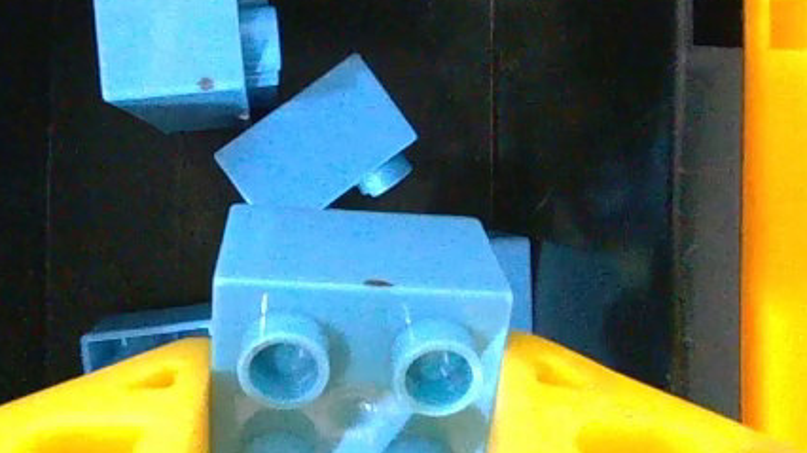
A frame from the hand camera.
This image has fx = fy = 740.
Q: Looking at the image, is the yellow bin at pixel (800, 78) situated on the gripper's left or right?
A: Right.
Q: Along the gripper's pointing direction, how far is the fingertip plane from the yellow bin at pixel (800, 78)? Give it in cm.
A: 1.9 centimeters.
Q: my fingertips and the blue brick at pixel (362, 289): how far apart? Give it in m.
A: 0.020 meters.
